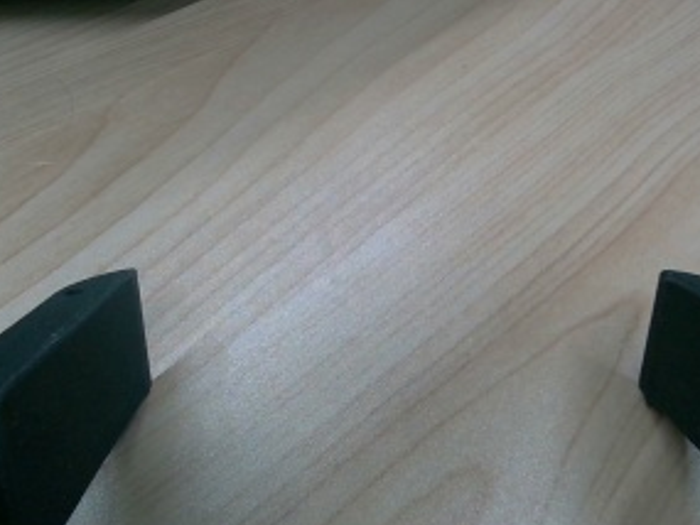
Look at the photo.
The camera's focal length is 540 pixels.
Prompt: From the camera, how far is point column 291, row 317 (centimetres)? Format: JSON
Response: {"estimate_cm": 9.8}

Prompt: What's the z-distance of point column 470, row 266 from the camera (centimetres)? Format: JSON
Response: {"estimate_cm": 10.6}

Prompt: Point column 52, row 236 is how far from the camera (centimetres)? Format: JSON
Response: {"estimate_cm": 10.9}

